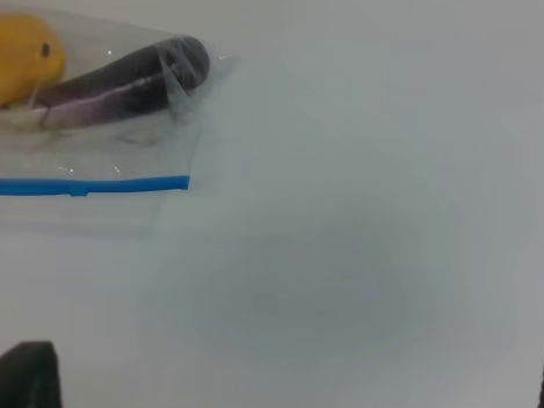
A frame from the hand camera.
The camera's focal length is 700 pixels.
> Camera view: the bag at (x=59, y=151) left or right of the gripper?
Left.
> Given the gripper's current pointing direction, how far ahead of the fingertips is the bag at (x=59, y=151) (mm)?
404 mm.
